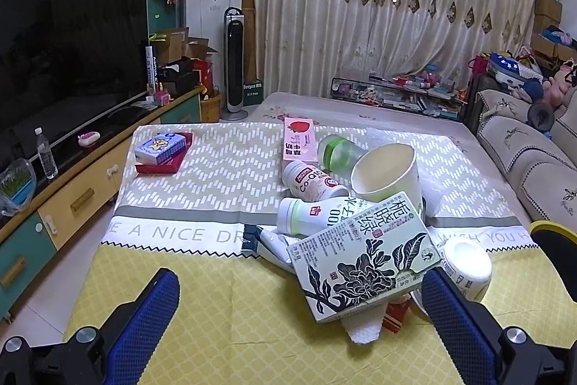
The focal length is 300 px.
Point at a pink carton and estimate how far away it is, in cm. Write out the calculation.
Location: (299, 146)
Endpoints: (284, 142), (316, 142)
Span in pixels = 316 - 284 = 32 px
True span: about 4.9 cm
Distance from the camera = focal length * true span / span in pixels = 300 * 4.9 / 32 = 45.9 cm
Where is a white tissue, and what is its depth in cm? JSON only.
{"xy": [364, 327], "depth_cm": 23.0}
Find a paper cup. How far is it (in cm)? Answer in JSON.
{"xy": [385, 172], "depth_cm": 32.4}
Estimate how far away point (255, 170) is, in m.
0.452
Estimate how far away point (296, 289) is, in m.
0.279
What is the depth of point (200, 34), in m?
2.210
